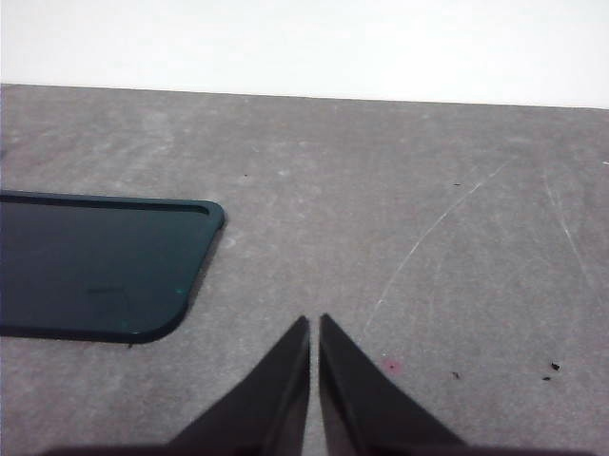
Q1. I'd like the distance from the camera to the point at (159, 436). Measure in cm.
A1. 21.4 cm

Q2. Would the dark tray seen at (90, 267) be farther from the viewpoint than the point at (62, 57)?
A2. nope

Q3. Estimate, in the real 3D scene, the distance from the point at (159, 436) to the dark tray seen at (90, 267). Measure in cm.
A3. 15.4 cm

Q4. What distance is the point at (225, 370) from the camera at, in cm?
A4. 24.8 cm

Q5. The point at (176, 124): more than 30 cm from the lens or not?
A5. yep

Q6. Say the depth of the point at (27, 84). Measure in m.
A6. 0.693 m

